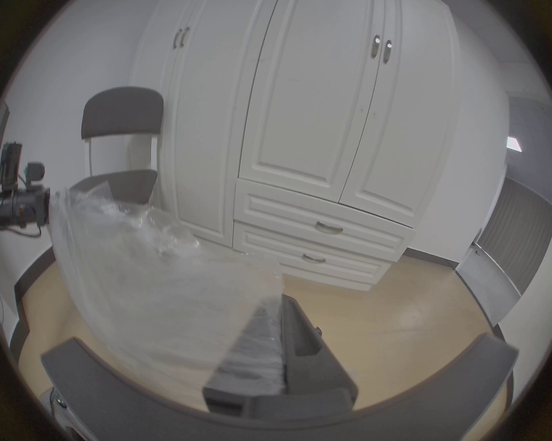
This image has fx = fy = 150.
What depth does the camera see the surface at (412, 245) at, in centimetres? 111.9 centimetres.
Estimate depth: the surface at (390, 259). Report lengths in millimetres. 579 millimetres.
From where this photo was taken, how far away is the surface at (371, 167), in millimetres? 453 millimetres.
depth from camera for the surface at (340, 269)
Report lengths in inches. 26.5 inches.
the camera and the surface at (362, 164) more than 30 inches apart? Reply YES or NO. NO.
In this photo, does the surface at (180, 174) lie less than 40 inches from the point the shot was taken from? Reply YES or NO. YES.
